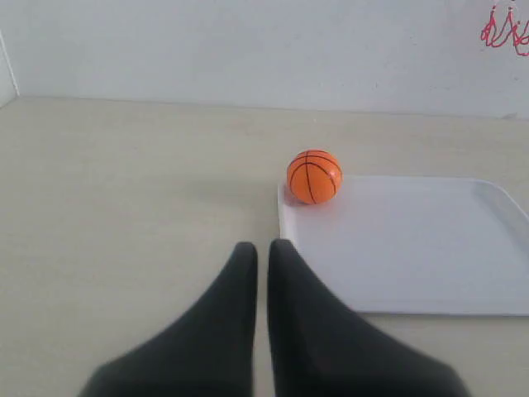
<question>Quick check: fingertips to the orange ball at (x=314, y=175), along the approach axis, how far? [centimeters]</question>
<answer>Around 29 centimeters forward.</answer>
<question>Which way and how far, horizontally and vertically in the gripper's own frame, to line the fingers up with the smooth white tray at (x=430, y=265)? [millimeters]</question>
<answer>Shift 154 millimeters to the right and 136 millimeters down.</answer>
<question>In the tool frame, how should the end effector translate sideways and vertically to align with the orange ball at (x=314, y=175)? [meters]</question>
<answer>To center the orange ball at (x=314, y=175) on the tool axis, the gripper moves 0.05 meters to the right and 0.07 meters down.</answer>
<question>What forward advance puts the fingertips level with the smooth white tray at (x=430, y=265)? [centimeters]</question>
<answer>The smooth white tray at (x=430, y=265): 23 centimeters.</answer>
